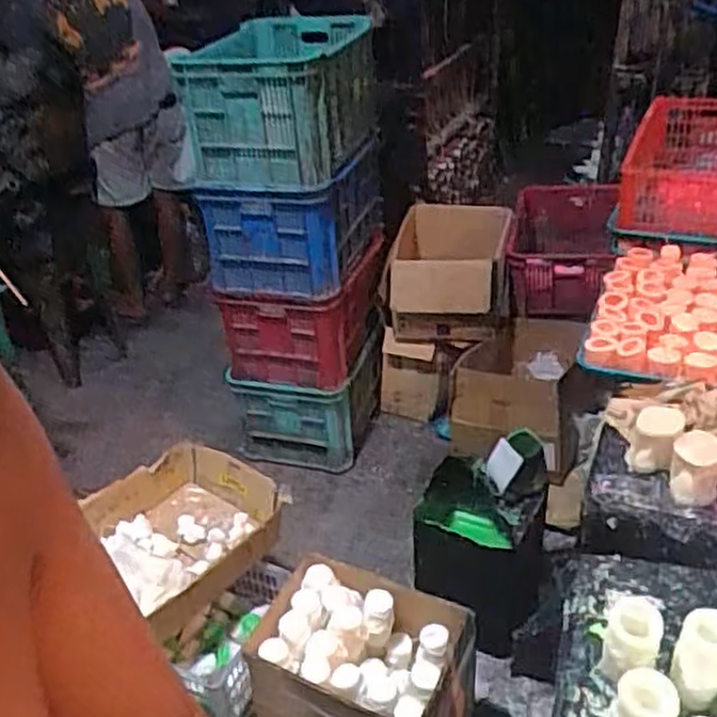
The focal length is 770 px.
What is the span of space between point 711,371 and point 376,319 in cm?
98.8

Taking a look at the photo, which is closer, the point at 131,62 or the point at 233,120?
the point at 233,120

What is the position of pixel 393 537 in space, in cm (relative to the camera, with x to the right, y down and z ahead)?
(8.4, 43.5, 186.5)

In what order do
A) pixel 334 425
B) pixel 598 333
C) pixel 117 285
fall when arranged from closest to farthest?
1. pixel 598 333
2. pixel 334 425
3. pixel 117 285

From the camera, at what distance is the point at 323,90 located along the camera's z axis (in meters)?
1.569

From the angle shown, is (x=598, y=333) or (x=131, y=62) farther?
(x=131, y=62)

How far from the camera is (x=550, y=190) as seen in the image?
2.392 meters

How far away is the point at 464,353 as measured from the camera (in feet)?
6.596

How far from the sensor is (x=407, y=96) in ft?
8.513

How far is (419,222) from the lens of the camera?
2.116 m

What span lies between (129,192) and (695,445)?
1.945 m

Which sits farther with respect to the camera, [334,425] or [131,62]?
[131,62]

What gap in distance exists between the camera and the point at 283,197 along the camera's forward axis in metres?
1.647

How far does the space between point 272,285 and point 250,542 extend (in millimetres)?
596

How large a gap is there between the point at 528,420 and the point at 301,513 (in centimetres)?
62.3

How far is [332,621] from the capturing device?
4.454 ft

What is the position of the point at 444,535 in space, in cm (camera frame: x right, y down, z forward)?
(16.8, 34.6, 150.1)

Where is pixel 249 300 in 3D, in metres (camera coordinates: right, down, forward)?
(-0.262, -0.139, 1.831)

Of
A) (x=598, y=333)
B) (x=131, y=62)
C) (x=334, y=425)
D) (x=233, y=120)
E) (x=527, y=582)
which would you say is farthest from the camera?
(x=131, y=62)

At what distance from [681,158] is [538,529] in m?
1.061

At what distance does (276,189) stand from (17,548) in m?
1.450

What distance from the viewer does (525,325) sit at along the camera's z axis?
6.553ft

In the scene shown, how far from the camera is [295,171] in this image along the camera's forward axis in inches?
63.61
